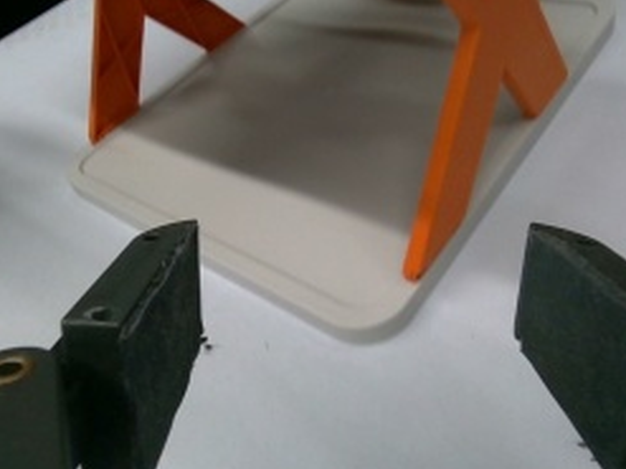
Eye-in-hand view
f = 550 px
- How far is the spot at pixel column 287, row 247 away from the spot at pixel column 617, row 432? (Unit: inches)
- ~7 in
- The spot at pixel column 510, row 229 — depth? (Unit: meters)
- ~0.24 m
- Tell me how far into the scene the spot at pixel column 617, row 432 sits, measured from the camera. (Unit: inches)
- ~3 in
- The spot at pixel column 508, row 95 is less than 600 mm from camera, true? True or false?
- True
